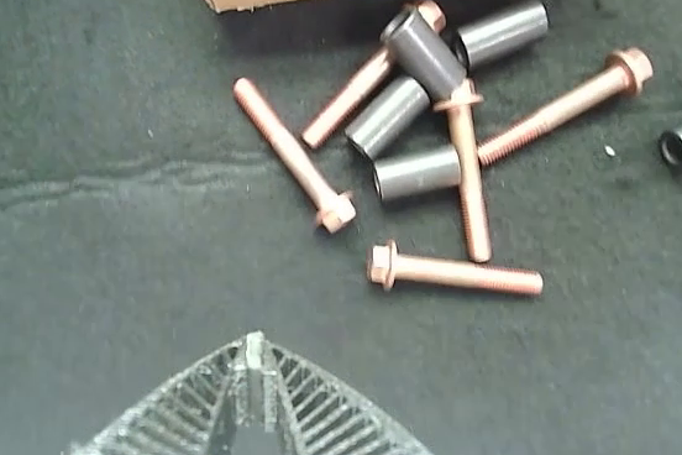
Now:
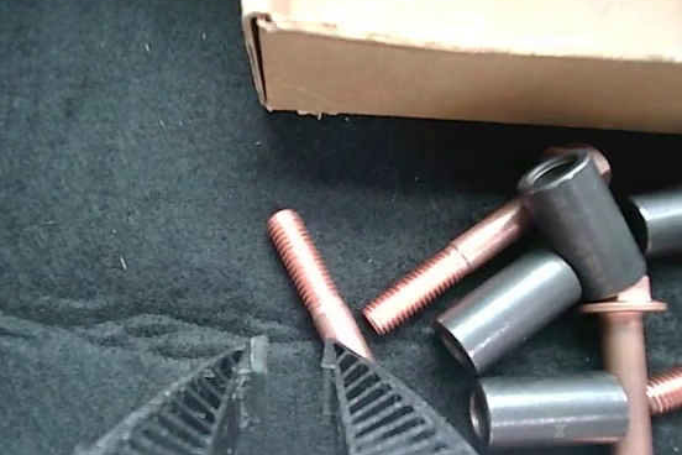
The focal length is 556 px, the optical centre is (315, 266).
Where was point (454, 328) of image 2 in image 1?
[353, 136]
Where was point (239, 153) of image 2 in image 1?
[205, 46]
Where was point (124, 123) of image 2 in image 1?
[125, 40]
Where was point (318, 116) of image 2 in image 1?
[251, 10]
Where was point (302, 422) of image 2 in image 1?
[278, 208]
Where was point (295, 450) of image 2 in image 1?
[277, 225]
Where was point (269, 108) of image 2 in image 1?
[218, 10]
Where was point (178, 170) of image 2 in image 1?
[168, 65]
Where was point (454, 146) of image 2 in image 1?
[345, 12]
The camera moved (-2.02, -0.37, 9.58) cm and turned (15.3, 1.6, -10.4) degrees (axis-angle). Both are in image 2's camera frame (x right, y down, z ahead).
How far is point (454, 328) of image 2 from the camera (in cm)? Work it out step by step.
Match in image 1: (353, 136)
Lens distortion: small
Without the rotation = (353, 136) rotated by (-15.3, -1.6, 10.4) degrees = (346, 293)
Shift in x = 346 - 454 = -108 px
Pixels from centre = 346 - 315 = 31 px
Depth = (focal length * move right - pixels from centre * move ahead) / shift = (556 * (-2.02) - 31 * 9.58) / (-108) = (-1123.12 - 296.98) / (-108) = -1420.1 / (-108) = 13.1 cm
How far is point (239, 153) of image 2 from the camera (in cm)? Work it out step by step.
Match in image 1: (205, 46)
Lens distortion: small
Without the rotation = (205, 46) rotated by (-15.3, -1.6, 10.4) degrees = (223, 187)
Shift in y = 187 - 153 = 34 px
Pixels from centre = 187 - 266 = -79 px
Depth = (focal length * move down - pixels from centre * move ahead) / shift = (556 * (-0.37) - (-79) * 9.58) / 34 = (-205.72 - (-756.82)) / 34 = 551.1 / 34 = 16.2 cm
